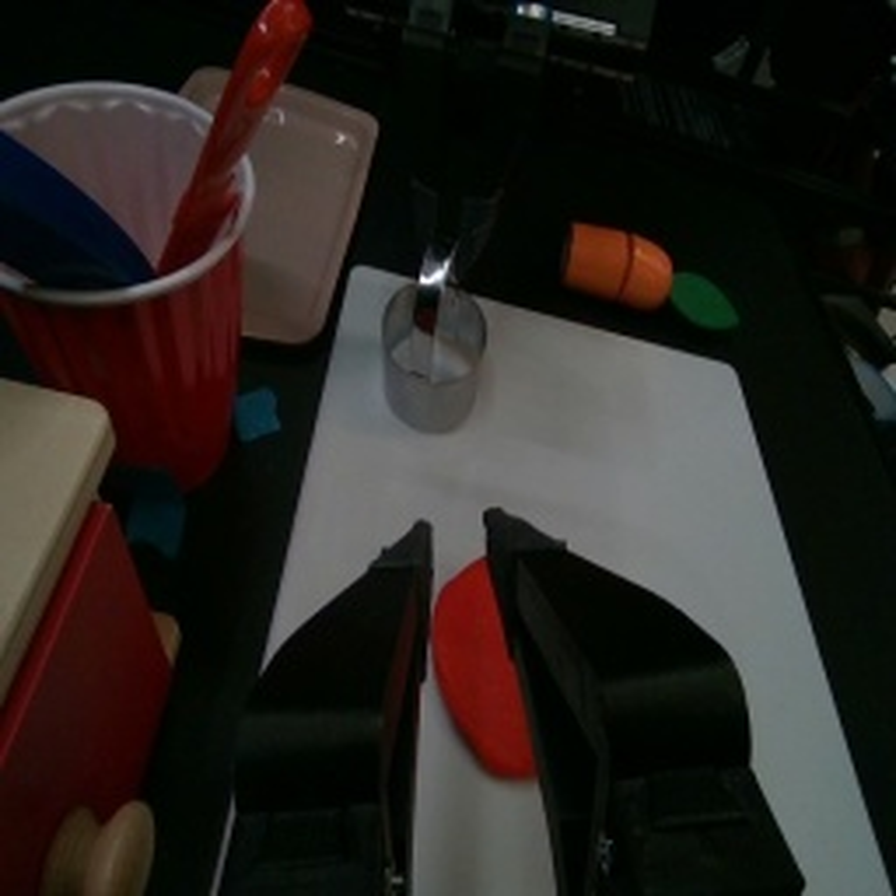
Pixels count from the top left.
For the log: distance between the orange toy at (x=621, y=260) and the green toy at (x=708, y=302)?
I'd say 0.079 metres.

